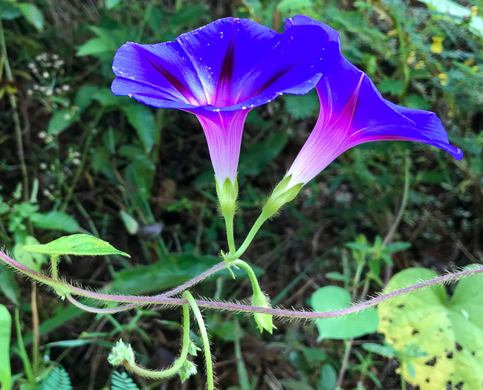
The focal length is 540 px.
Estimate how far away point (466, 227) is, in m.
0.218
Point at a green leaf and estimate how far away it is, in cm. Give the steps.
Pixel: (169, 274)
Edges: (112, 283), (259, 268)
Apparent size = √((259 − 112)² + (283 − 268)²) = 148 px
Actual size ≈ 5.0 cm
Depth = focal length × actual size / apparent size = 540 × 5.0 / 148 = 18.2 cm
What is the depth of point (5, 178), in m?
0.217
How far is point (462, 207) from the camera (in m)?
0.225
